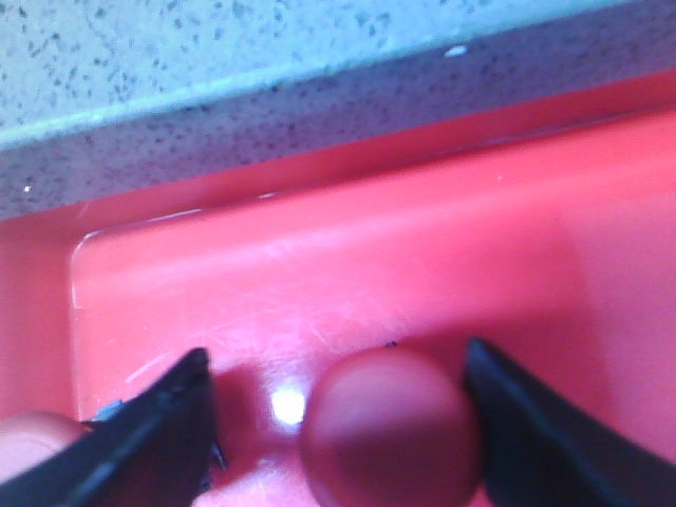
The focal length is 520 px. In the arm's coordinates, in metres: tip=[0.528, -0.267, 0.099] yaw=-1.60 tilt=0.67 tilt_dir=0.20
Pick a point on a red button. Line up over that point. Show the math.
Red button: pixel (391, 429)
Going straight down, the gripper lands at: (344, 382)
Error right in the picture ≈ 0.010 m
Error up in the picture ≈ -0.009 m
Picture right, in the arm's axes = (cos(yaw), sin(yaw)) = (cos(-1.60), sin(-1.60)) = (-0.029, -1.000)
Picture up, in the arm's axes = (-sin(yaw), cos(yaw)) = (1.000, -0.029)
Move = error right * picture right + error up * picture up = 0.010 * (-0.029, -1.000) + (-0.009) * (1.000, -0.029) = (-0.009, -0.010) m
Goal = tip + move = (0.528, -0.267) + (-0.009, -0.010) = (0.519, -0.277) m
Distance to move = sqrt((-0.009)^2 + (-0.010)^2) = 0.013 m
Lined up before the move (within 0.02 m)? 0.013 < 0.02, so yes
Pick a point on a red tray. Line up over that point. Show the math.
Red tray: pixel (370, 254)
Going straight down, the gripper lands at: (344, 382)
Error right in the picture ≈ 0.000 m
Error up in the picture ≈ 0.047 m
Picture right, in the arm's axes = (cos(yaw), sin(yaw)) = (cos(-1.60), sin(-1.60)) = (-0.029, -1.000)
Picture up, in the arm's axes = (-sin(yaw), cos(yaw)) = (1.000, -0.029)
Move = error right * picture right + error up * picture up = 0.000 * (-0.029, -1.000) + 0.047 * (1.000, -0.029) = (0.047, -0.001) m
Goal = tip + move = (0.528, -0.267) + (0.047, -0.001) = (0.575, -0.268) m
Distance to move = sqrt(0.047^2 + (-0.001)^2) = 0.047 m
Lined up before the move (within 0.02 m)? 0.047 >= 0.02, so no
